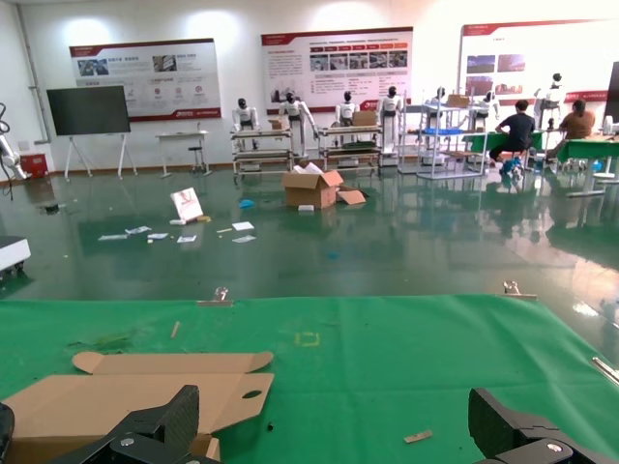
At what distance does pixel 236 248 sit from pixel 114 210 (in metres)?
2.241

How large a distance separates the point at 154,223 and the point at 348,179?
3.229 metres

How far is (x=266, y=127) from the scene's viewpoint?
6943 mm

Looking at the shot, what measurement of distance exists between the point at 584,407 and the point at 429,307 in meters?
0.287

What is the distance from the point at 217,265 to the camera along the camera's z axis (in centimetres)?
306.9

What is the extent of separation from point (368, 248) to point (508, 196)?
281.6 cm

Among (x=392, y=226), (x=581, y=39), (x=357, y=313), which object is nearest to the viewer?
(x=357, y=313)

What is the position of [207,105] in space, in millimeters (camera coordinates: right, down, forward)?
(-1880, -2323, 6821)

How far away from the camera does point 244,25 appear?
6.464 meters

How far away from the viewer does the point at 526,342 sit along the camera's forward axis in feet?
1.923

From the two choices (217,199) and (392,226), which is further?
(217,199)

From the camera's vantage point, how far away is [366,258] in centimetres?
320.2

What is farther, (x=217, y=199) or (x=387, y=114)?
(x=387, y=114)

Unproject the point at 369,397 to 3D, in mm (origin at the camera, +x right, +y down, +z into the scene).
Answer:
(76, 213, 493)

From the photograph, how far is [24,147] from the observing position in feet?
21.042

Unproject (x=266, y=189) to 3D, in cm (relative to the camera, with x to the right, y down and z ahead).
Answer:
(-67.1, -66.1, 564.8)

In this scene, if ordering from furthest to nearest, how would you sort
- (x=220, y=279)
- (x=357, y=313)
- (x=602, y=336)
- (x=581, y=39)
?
(x=581, y=39) > (x=220, y=279) > (x=602, y=336) > (x=357, y=313)

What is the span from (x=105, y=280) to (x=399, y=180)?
4665 mm

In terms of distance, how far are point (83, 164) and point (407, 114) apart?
19.610 feet

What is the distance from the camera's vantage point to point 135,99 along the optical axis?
6.653 m

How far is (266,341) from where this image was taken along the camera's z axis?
2.055 ft

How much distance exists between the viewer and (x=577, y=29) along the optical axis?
6.129 m

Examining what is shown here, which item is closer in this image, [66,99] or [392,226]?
[392,226]
